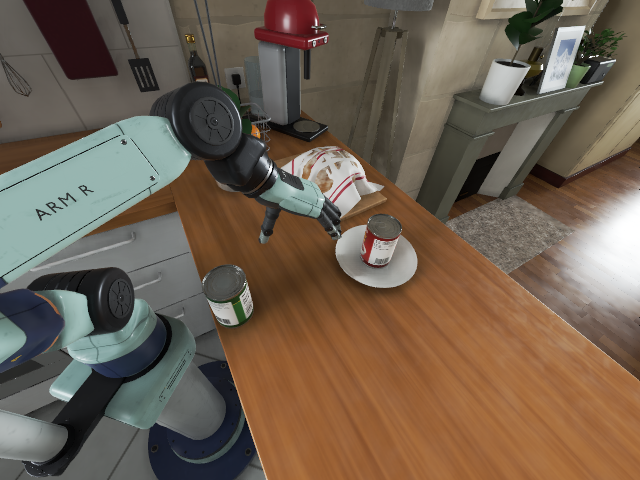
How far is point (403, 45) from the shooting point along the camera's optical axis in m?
1.146

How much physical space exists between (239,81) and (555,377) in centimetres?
142.6

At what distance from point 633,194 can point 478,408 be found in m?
3.530

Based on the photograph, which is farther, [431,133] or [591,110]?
[591,110]

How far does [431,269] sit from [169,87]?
47.33 inches

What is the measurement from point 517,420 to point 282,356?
40.8 centimetres

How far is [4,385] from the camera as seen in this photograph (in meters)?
0.932

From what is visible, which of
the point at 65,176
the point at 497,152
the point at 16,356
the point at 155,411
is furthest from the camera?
the point at 497,152

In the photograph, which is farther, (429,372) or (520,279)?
(520,279)

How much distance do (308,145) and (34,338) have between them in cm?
92.1

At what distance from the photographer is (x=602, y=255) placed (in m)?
1.985

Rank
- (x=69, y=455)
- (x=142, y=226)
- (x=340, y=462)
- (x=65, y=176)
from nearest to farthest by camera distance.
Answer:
(x=65, y=176)
(x=340, y=462)
(x=69, y=455)
(x=142, y=226)

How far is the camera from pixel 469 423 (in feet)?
1.431

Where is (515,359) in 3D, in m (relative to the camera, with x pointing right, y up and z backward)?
(0.374, -0.229, -0.511)

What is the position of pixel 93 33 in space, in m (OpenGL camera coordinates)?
(-0.710, 0.647, -0.838)

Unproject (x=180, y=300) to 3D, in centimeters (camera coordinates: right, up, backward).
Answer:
(-57.3, -24.9, -109.8)

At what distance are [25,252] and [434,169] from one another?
192.5 cm

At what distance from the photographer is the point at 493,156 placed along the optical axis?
2.135 metres

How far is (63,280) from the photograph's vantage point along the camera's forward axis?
0.442m

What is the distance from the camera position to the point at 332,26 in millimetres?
1260

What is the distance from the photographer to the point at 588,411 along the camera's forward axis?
1.497 ft

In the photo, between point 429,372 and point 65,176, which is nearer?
point 65,176

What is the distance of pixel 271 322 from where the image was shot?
53.9cm
